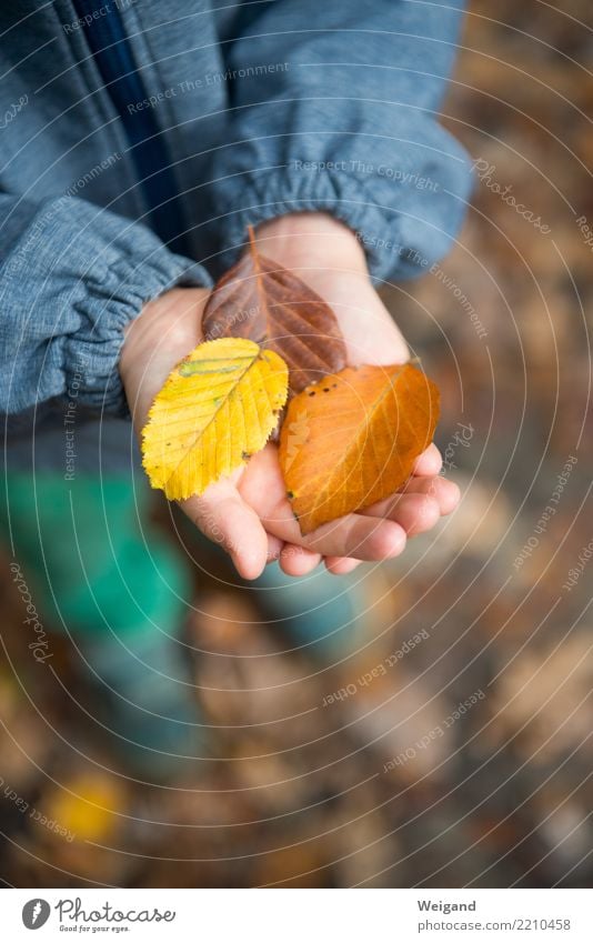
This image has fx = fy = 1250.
the brown leaf @ 355,439 aperture needed: 4.7 cm
the yellow leaf @ 212,414 measured width: 4.1 cm
real distance the yellow leaf @ 212,414 to the cuff of sleeve @ 359,206: 11.2 cm
the cuff of sleeve @ 359,206 length: 9.7 cm
